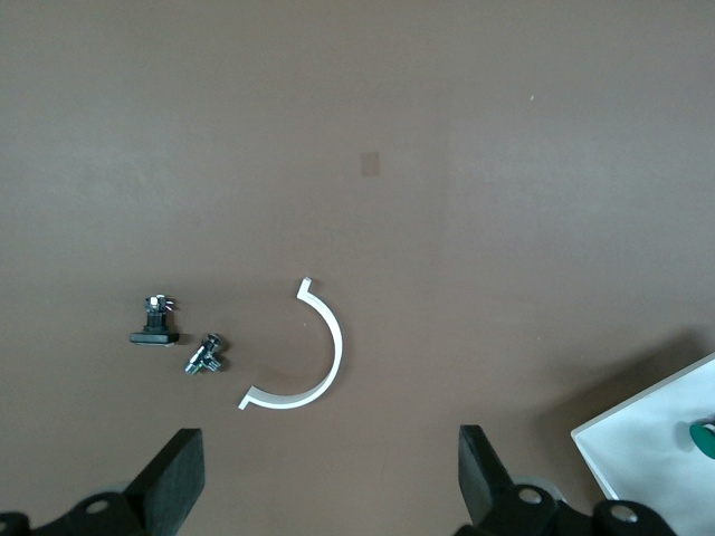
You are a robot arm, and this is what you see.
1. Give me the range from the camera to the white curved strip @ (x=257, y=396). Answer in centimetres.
In this image, the depth of the white curved strip @ (x=257, y=396) is roughly 57.4 centimeters.
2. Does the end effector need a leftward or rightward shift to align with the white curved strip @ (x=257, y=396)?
To reach the white curved strip @ (x=257, y=396), the hand has to go left.
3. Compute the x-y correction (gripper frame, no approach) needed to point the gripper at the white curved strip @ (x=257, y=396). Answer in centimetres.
To center the white curved strip @ (x=257, y=396) on the tool axis, the gripper moves 12.8 centimeters to the left and 13.8 centimeters down.
